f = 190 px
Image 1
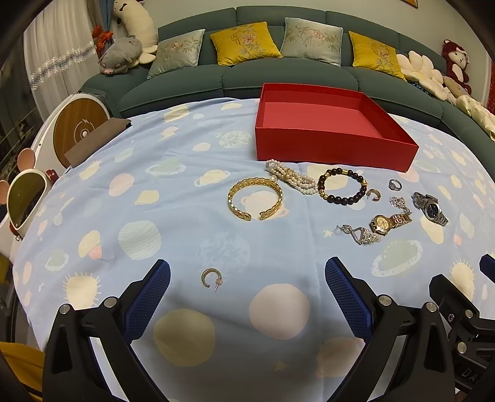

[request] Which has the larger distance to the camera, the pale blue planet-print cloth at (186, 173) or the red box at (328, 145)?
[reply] The pale blue planet-print cloth
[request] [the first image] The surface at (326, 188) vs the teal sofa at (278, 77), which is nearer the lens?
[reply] The surface at (326, 188)
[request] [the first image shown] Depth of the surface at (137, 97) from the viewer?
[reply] Roughly 34.2 inches
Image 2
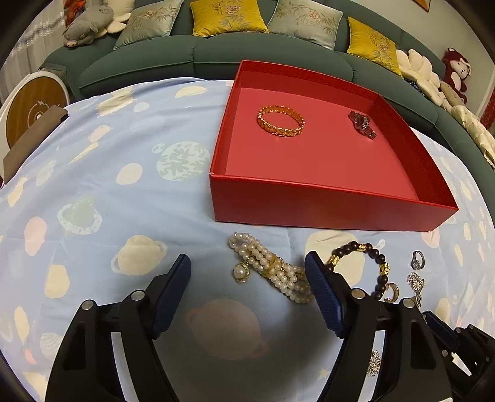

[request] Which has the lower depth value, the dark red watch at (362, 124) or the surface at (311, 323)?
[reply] The surface at (311, 323)
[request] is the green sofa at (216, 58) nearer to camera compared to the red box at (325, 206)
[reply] Nope
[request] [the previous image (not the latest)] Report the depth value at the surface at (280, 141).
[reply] Roughly 8.7 inches
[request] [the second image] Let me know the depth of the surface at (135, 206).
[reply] Roughly 5.4 inches
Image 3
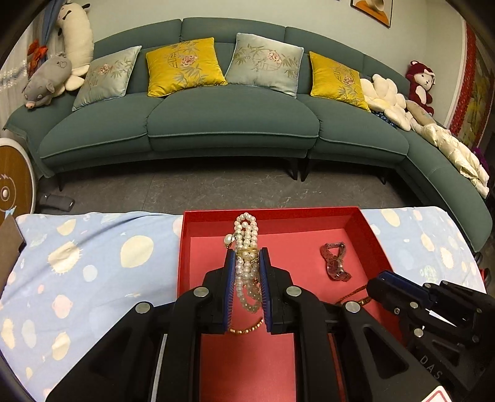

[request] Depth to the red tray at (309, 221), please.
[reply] Roughly 9.9 inches
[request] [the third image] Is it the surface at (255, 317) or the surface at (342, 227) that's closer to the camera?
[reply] The surface at (255, 317)
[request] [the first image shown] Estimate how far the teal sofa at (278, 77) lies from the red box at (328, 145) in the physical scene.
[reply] Roughly 30.8 inches
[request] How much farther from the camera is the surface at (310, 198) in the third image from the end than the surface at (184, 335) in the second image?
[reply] 4.3 inches
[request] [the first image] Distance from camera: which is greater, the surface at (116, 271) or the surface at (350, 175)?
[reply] The surface at (350, 175)
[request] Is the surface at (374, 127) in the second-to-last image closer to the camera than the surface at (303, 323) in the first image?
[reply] Nope
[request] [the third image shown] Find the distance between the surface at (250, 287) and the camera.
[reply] Roughly 4.7 inches
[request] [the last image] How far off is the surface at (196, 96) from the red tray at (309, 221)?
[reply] Roughly 29.9 inches
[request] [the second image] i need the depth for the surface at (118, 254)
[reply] Roughly 4.5 inches
